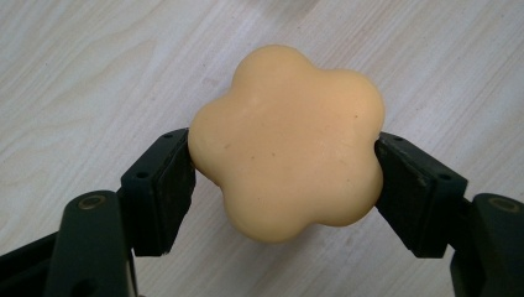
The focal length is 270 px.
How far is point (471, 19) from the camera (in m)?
0.151
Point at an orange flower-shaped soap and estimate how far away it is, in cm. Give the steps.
Pixel: (282, 136)
Edge pixels: (282, 241), (289, 49)
Size in pixels = √((289 − 282)² + (241 − 49)²) = 192 px
Real size ≈ 6.0 cm
Depth = focal length × real size / size in pixels = 270 × 6.0 / 192 = 8.4 cm
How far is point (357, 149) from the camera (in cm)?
8.1
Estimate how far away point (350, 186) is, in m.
0.079
